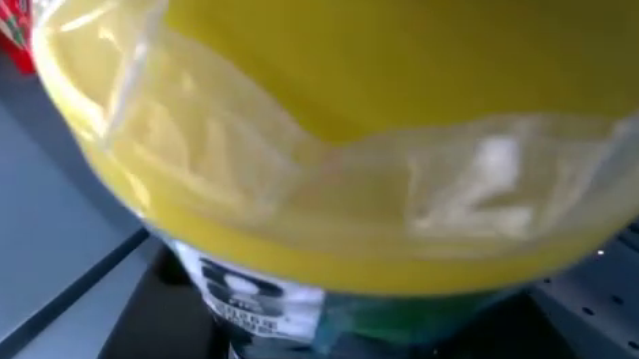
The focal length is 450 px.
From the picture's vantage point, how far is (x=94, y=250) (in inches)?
9.40

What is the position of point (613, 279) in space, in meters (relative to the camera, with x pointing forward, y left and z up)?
(0.216, -0.132, -0.045)

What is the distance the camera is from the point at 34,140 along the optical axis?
274 millimetres

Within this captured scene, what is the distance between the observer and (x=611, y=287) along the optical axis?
0.220 m

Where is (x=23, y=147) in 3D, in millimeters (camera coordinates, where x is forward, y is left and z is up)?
(271, 193, 21)

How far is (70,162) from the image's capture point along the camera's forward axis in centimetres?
26.7

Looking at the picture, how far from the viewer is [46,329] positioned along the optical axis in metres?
0.216

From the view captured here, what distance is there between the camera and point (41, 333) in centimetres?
21.4

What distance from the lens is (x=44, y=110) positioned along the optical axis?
286mm

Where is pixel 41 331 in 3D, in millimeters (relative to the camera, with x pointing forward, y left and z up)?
(215, 142, -78)

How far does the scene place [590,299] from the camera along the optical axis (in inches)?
9.18

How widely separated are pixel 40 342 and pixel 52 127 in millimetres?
141

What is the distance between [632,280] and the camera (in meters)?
0.210
